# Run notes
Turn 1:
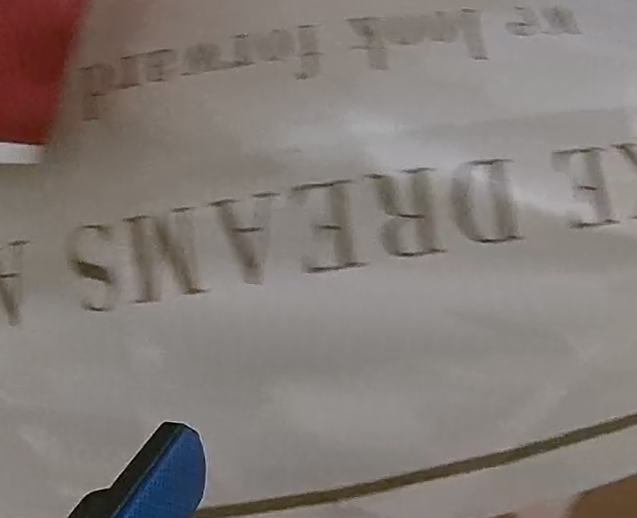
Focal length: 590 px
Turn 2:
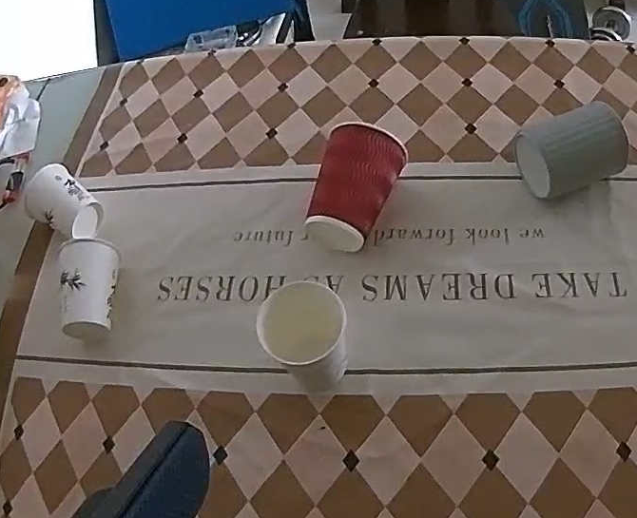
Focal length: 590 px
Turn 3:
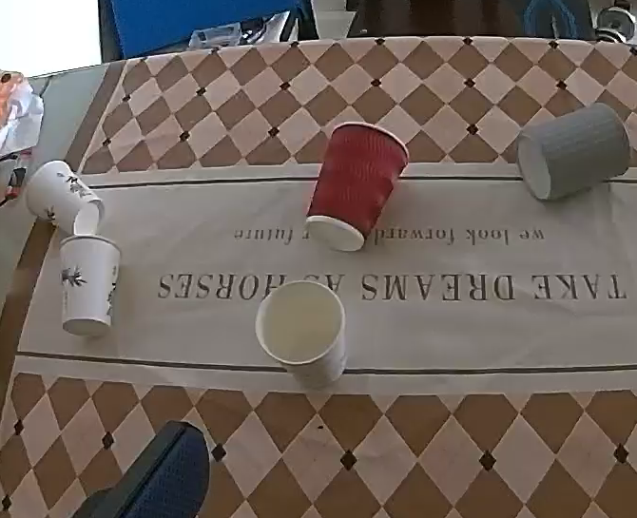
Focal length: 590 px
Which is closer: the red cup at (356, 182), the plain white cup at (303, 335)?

the plain white cup

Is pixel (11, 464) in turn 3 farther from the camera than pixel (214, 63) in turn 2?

no

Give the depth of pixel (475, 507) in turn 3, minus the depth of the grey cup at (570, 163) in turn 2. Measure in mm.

-93 mm

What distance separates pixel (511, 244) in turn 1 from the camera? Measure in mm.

187 mm

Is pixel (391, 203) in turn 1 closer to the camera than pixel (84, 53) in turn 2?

yes

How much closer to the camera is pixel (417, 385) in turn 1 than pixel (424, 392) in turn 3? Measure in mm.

324 mm

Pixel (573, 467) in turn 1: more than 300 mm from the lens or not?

no

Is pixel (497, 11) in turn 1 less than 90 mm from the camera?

no

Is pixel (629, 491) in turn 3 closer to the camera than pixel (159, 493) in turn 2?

no

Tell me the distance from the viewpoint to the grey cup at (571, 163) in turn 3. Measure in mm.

539 mm

